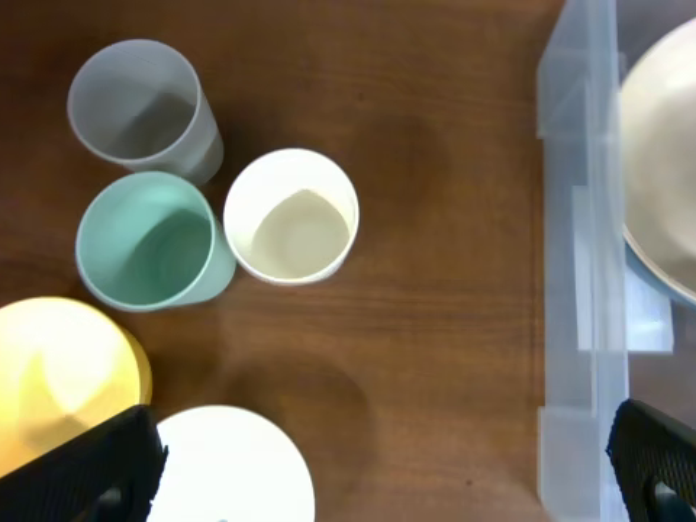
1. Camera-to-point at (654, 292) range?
33.0 centimeters
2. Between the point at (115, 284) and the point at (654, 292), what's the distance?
36.8 centimeters
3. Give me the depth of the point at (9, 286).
35.9 centimeters
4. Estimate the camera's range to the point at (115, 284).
29.1 centimeters
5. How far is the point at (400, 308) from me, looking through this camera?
34.2 centimeters
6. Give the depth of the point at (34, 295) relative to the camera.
35.7 centimeters
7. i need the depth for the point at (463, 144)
36.2 centimeters
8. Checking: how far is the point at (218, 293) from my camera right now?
34.8 centimeters
